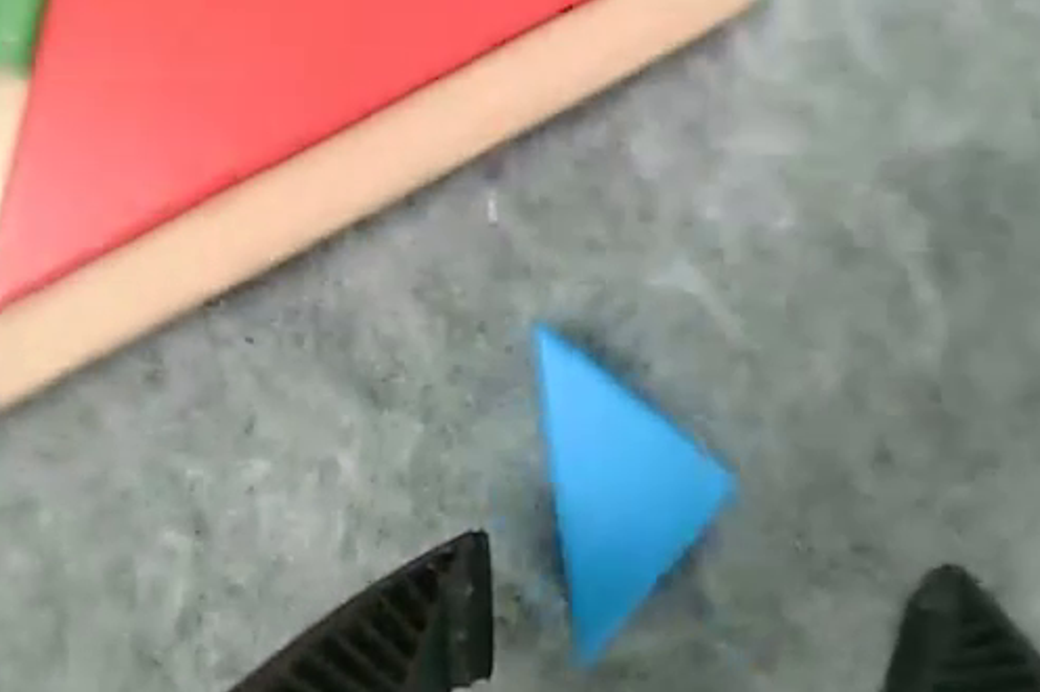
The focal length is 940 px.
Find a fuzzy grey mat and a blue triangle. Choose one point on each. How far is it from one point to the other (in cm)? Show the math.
Fuzzy grey mat: at (959, 290), depth ≈ 14.4 cm
Blue triangle: at (623, 489), depth ≈ 13.2 cm
Offset in the image plane ≈ 5.9 cm
Depth offset = 14.4 − 13.2 = 1.2 cm
Straight-line distance = √(offset in the image plane² + depth offset²) = √(5.9² + 1.2²) = 6.0 cm
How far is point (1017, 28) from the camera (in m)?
0.14
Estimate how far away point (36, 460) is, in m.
0.13
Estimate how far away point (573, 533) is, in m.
0.13
